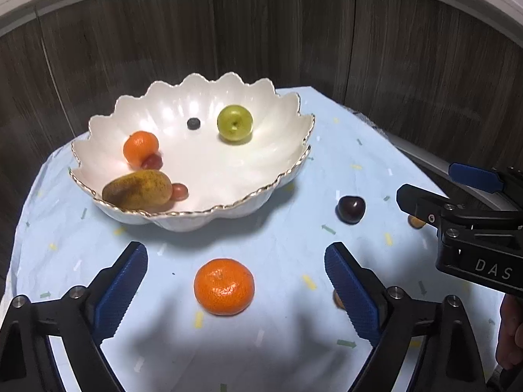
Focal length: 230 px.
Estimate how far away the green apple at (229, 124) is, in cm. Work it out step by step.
Real size ~ 4.6 cm
Endpoints: (217, 124), (252, 124)
Apparent size = 252 - 217 = 35 px
Depth = focal length * real size / apparent size = 230 * 4.6 / 35 = 30.2 cm
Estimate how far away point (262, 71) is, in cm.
55.5
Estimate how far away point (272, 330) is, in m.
0.150
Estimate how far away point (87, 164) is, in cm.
22.9
